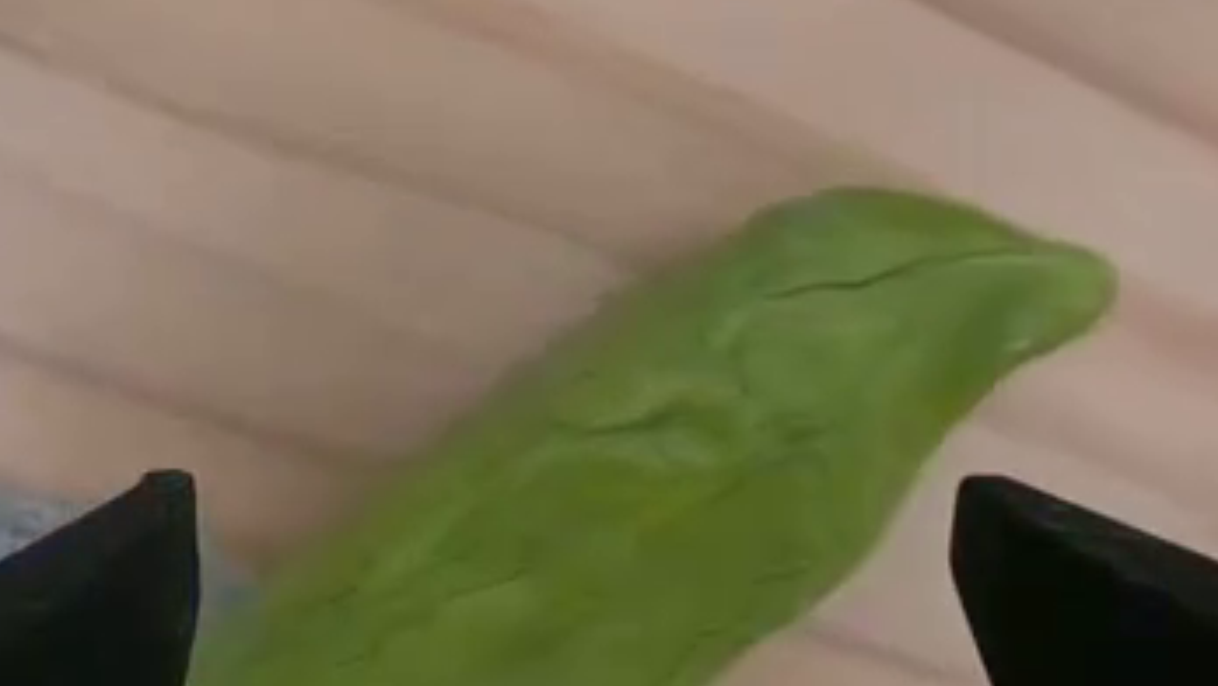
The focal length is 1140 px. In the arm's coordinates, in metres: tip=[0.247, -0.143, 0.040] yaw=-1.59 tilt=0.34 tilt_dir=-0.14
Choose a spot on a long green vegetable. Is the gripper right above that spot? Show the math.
Long green vegetable: at (603, 544)
Spot straight below the gripper: (566, 468)
Error right in the image ≈ 0.005 m
Error up in the image ≈ -0.010 m
Image right, in the arm's axes = (cos(yaw), sin(yaw)) = (cos(-1.59), sin(-1.59)) = (-0.019, -1.000)
Image up, in the arm's axes = (-sin(yaw), cos(yaw)) = (1.000, -0.019)
Move = error right × image right + error up × image up = 0.005 × (-0.019, -1.000) + (-0.010) × (1.000, -0.019) = (-0.010, -0.005) m
Target = tip + move = (0.247, -0.143) + (-0.010, -0.005) = (0.237, -0.148) m
Length of the move = √((-0.010)² + (-0.005)²) = 0.011 m
Lined up (within 0.02 m)? 0.011 < 0.02, so yes
